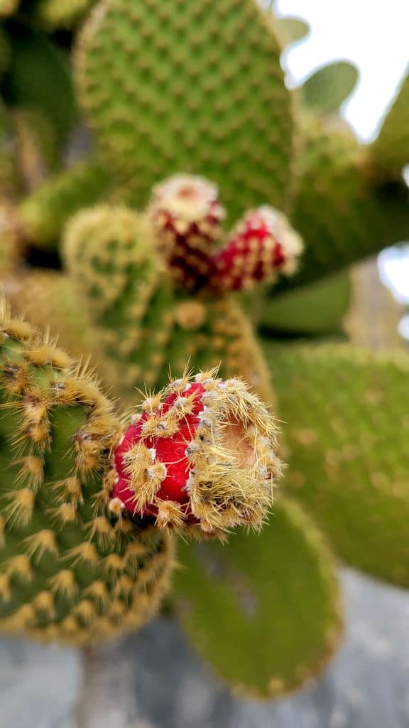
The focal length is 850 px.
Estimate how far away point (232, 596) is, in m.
0.38
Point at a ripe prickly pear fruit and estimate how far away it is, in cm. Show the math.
Location: (199, 457)
Edges: (111, 502), (273, 422)
Size in pixels = √((273 − 111)² + (502 − 422)²) = 181 px
True size ≈ 4.7 cm
Distance = focal length × true size ÷ size in pixels = 850 × 4.7 ÷ 181 = 22.1 cm
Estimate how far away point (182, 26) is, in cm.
39.0
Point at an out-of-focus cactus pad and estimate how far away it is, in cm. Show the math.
Location: (262, 604)
Edges: (259, 696), (275, 504)
Size in pixels = √((275 − 259)² + (696 − 504)²) = 193 px
True size ≈ 8.5 cm
Distance = focal length × true size ÷ size in pixels = 850 × 8.5 ÷ 193 = 37.4 cm
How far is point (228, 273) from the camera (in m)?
0.35
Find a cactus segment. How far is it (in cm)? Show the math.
Location: (151, 309)
Edges: (67, 231), (270, 402)
Size in pixels = √((270 − 67)² + (402 − 231)²) = 265 px
True size ≈ 11.5 cm
Distance = focal length × true size ÷ size in pixels = 850 × 11.5 ÷ 265 = 36.9 cm
